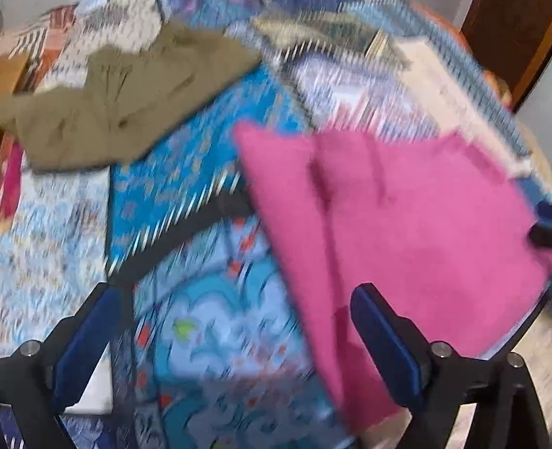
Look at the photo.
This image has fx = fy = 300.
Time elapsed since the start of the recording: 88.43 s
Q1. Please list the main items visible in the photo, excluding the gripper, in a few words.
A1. Pink garment, olive green garment, patterned bedspread

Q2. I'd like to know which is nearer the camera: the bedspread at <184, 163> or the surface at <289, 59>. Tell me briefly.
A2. The bedspread at <184, 163>, by the look of it.

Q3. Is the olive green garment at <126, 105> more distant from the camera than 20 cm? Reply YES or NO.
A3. YES

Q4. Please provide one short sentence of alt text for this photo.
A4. Black gripper jaws are positioned near a pink garment on a colorful patterned cover, with an olive green garment nearby.

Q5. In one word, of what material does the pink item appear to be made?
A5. Fabric

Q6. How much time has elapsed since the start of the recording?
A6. The elapsed time is 88.43 seconds.

